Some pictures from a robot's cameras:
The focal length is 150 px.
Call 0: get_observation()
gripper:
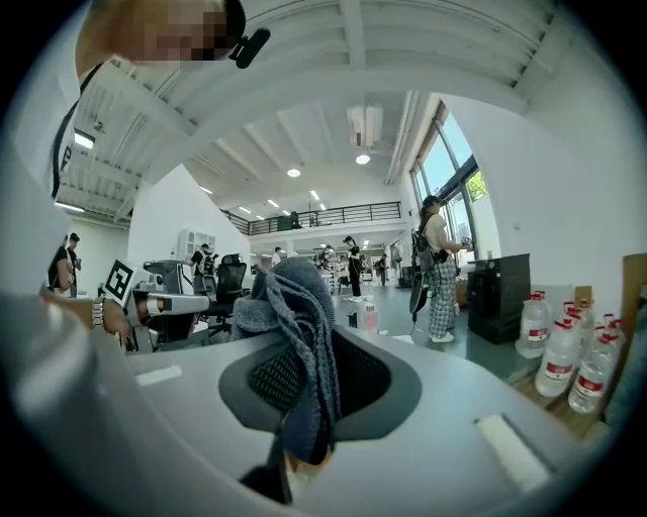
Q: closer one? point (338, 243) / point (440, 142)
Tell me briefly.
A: Point (440, 142), by the look of it.
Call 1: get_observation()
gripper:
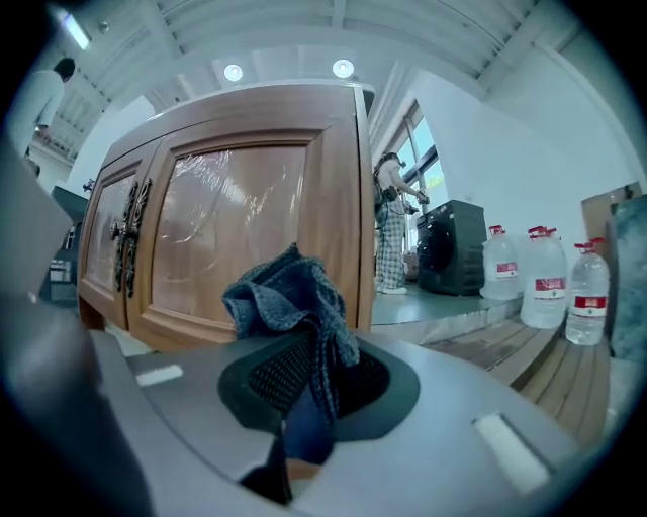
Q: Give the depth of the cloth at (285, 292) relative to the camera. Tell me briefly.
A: Looks like 0.09 m.
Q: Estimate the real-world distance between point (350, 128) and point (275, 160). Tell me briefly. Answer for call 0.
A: Straight line: 3.96 m.
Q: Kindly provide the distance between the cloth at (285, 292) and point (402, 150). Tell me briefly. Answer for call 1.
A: About 5.28 m, straight-line.
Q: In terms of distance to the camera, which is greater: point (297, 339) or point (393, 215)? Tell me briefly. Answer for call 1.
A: Point (393, 215), I'd say.
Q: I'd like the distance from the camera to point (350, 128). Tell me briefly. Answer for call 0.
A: Roughly 4.21 m from the viewpoint.
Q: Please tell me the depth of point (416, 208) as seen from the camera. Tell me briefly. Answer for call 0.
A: Approximately 5.09 m.
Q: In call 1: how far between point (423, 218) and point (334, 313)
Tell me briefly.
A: I get 1.83 m.
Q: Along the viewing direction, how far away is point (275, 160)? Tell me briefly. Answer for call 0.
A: 6.50 m, roughly.
